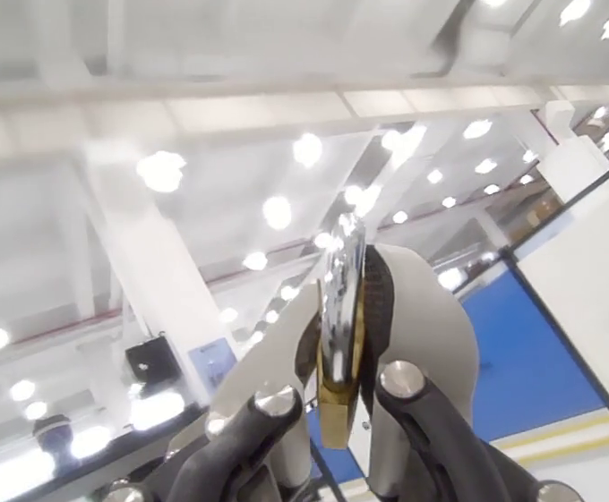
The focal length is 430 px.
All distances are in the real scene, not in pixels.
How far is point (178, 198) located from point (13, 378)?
3.057 m

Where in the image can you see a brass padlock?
(333, 378)

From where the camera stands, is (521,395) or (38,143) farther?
(38,143)

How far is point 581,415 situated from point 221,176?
4321mm

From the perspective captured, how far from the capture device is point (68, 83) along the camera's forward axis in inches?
162.60

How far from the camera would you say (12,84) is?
3.938 meters

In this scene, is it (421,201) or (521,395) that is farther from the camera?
(421,201)

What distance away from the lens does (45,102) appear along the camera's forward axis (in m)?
3.838

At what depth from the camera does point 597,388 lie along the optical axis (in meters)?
2.152

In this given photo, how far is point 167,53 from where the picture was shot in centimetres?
429.7

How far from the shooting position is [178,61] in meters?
4.399

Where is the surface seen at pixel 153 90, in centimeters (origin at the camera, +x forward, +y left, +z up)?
(421.1, 137.5, 144.6)

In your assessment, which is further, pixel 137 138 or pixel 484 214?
pixel 484 214

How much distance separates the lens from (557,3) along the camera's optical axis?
5544 millimetres

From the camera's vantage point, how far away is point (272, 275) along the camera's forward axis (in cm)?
646.6

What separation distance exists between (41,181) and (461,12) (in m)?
5.071

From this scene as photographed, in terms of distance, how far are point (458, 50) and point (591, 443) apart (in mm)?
5142

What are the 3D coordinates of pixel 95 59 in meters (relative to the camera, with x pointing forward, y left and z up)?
(4.080, 1.831, 1.666)
